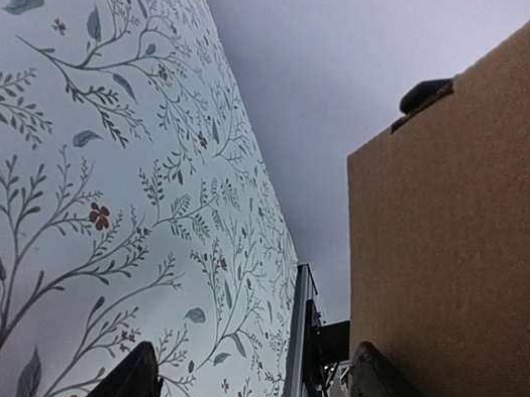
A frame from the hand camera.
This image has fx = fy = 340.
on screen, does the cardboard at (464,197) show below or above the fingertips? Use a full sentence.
The cardboard at (464,197) appears above the fingertips in the photo.

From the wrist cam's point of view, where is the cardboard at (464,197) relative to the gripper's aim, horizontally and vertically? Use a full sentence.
The gripper is lined up with the cardboard at (464,197) once it moves 0.047 meters to the right and 0.056 meters up.

